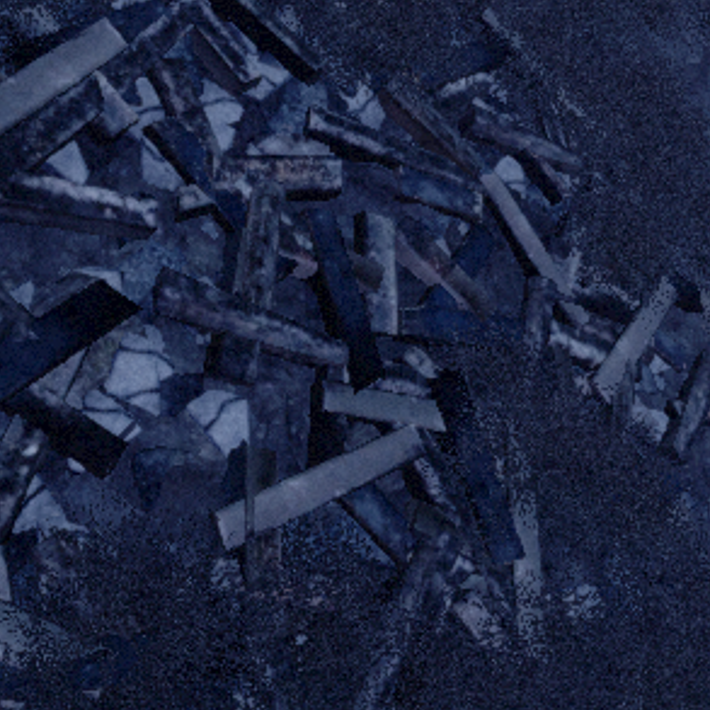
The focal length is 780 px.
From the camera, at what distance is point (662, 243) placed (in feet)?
19.9

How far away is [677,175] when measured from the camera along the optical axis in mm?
6594

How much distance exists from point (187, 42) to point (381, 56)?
1301mm

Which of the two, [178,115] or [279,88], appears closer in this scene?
[178,115]

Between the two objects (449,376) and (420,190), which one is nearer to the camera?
(449,376)

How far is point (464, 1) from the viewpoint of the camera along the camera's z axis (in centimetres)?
623

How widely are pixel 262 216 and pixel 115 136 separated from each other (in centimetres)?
93

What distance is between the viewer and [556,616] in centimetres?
493

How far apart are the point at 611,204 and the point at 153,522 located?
411cm

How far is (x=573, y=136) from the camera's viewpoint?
20.3ft

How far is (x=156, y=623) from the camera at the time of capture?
3.57 m

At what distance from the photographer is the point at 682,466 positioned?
19.0 feet

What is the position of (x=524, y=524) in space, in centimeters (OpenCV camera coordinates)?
(100, 99, 461)

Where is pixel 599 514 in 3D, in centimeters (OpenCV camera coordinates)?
(159, 103, 508)

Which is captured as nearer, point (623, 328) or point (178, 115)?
point (178, 115)

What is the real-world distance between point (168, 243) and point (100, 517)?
5.07ft

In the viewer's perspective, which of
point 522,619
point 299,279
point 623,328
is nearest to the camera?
point 522,619

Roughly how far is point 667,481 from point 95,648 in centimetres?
384

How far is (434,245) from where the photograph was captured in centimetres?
519

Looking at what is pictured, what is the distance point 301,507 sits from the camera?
4.12 meters

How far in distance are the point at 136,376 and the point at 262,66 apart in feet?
7.69

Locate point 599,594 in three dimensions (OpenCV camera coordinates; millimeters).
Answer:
(1620, 1576, 5179)

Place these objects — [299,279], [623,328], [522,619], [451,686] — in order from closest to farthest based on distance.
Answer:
1. [451,686]
2. [522,619]
3. [299,279]
4. [623,328]
